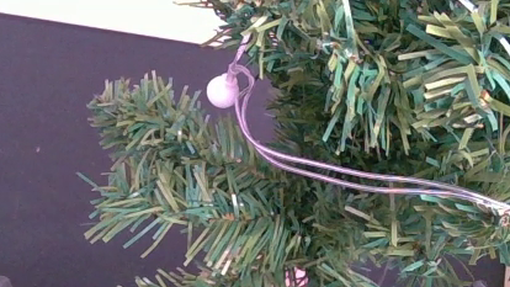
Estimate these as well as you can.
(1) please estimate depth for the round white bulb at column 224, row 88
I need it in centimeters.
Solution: 22.7 cm
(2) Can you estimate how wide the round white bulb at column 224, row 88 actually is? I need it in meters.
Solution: 0.015 m
